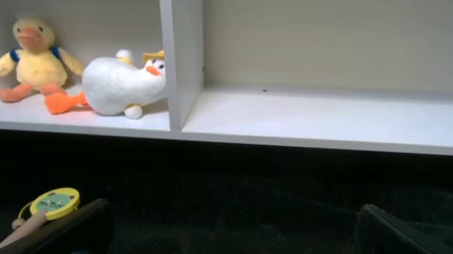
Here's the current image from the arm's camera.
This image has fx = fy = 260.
What's the straight-line gap from fingertip to the white divider near <180, 55> (millimetres)? Roughly is fine. Digits only. 231
